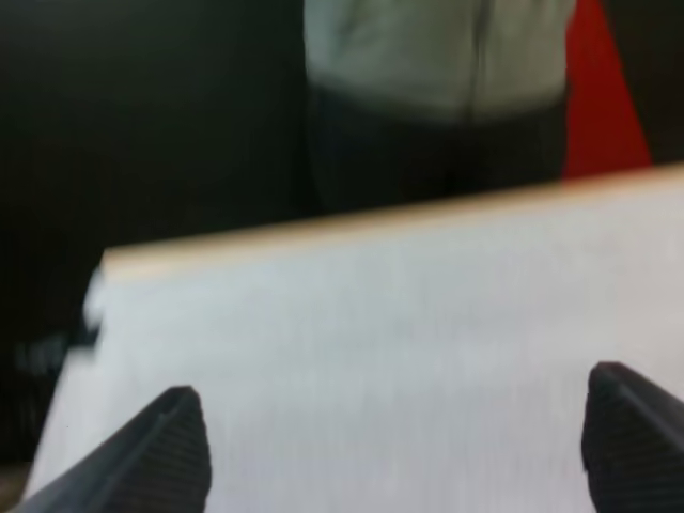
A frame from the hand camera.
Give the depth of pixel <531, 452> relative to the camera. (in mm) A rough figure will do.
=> about 501 mm
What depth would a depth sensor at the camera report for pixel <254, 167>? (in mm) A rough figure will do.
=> about 1291 mm
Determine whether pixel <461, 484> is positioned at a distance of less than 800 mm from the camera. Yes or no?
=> yes
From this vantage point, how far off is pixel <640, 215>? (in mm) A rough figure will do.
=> about 677 mm
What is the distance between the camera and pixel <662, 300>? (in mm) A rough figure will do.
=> about 588 mm
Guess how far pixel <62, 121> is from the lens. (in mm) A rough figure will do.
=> about 1268 mm
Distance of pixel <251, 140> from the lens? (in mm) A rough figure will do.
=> about 1259 mm
